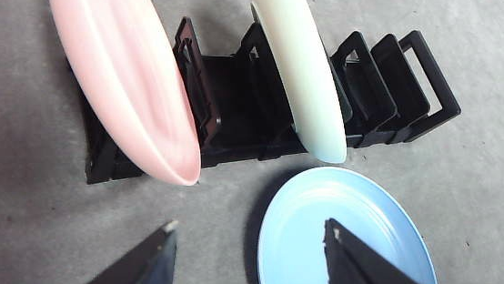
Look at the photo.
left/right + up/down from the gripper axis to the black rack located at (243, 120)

The gripper should go 0.4 inches left and 2.4 inches down.

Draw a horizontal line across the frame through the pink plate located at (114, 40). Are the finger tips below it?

Yes.

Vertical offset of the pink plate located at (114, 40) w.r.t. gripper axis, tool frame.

Around 1.2 inches up, I think.

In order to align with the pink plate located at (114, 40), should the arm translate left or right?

Left, that's it.

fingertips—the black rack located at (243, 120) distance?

Something like 11.5 inches.

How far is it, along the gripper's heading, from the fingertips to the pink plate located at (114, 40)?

7.8 inches or so.

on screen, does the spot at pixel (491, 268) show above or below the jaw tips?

The spot at pixel (491, 268) appears below the jaw tips in the image.

